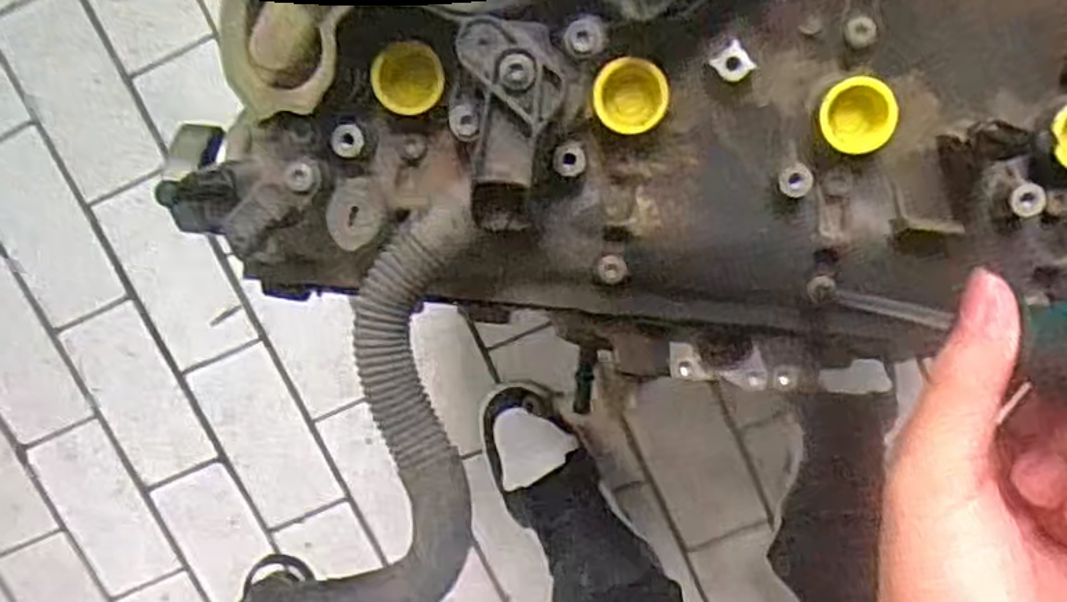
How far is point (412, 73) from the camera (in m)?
0.36
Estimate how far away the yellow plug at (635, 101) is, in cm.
36.0
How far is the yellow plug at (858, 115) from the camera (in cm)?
35.8
